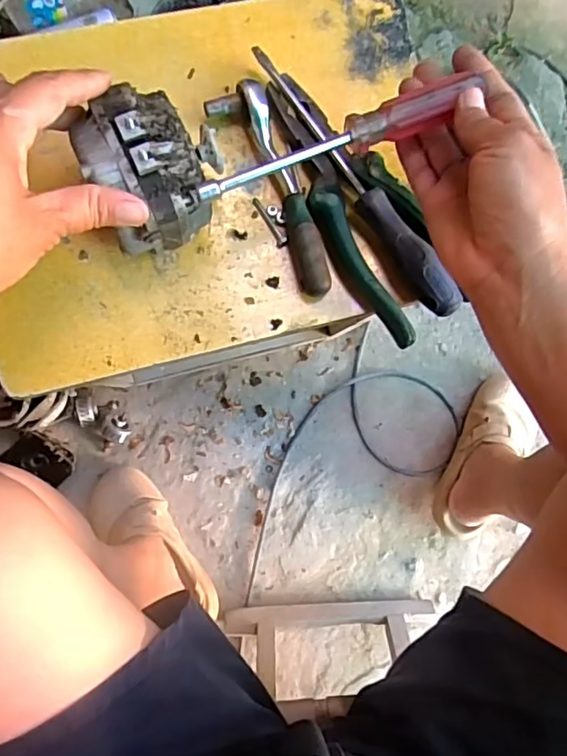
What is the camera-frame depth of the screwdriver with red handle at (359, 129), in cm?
33.0
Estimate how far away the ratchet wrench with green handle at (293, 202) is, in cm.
38.4
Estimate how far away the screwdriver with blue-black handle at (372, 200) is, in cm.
38.1
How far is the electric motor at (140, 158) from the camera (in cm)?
32.9
